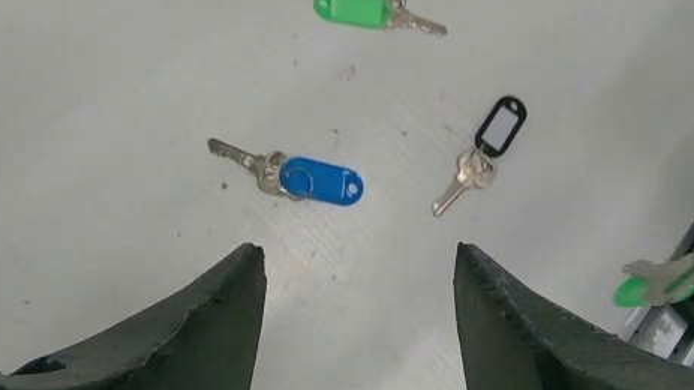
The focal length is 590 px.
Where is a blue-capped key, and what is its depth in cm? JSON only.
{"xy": [306, 177], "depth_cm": 33.0}
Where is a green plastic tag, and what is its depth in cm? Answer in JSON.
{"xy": [342, 5], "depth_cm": 36.6}
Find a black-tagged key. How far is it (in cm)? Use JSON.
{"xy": [502, 123], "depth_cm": 38.1}
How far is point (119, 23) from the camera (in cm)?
32.8
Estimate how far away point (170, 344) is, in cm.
8.2
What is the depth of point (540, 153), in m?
0.387
